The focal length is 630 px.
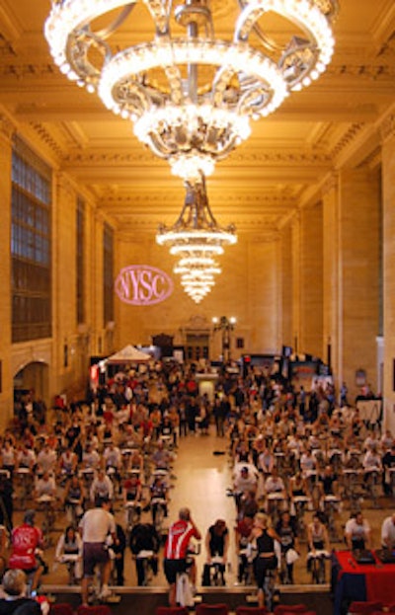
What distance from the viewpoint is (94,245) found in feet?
101

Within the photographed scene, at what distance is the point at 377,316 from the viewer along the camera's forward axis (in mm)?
21953

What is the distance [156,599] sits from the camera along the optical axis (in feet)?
24.5

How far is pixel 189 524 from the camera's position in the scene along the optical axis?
6.91m

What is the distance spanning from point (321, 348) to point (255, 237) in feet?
44.8

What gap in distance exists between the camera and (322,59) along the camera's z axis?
520 cm

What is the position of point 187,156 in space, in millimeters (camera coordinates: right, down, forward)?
(-107, -1566, 6531)

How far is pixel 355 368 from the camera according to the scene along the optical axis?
2186 cm

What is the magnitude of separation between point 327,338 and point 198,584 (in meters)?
16.9

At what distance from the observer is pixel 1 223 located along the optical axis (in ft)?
51.9

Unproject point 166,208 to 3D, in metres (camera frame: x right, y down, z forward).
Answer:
(-1.61, -5.12, 32.66)

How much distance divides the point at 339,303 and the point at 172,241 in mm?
7989

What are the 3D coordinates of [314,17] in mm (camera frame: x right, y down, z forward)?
(830, -2058, 4469)

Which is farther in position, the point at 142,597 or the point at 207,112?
the point at 142,597

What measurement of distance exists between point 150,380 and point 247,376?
4694mm

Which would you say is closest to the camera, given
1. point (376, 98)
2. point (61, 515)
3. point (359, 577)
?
point (359, 577)

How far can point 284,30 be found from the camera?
12.9m

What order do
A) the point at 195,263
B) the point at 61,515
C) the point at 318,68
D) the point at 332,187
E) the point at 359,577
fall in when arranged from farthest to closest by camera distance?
the point at 332,187 > the point at 195,263 > the point at 61,515 > the point at 359,577 > the point at 318,68

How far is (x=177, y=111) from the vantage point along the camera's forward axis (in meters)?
5.75

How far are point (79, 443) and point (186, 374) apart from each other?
16.8m

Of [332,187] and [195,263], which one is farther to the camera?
[332,187]

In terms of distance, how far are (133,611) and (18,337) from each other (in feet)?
39.1

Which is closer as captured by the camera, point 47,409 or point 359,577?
point 359,577
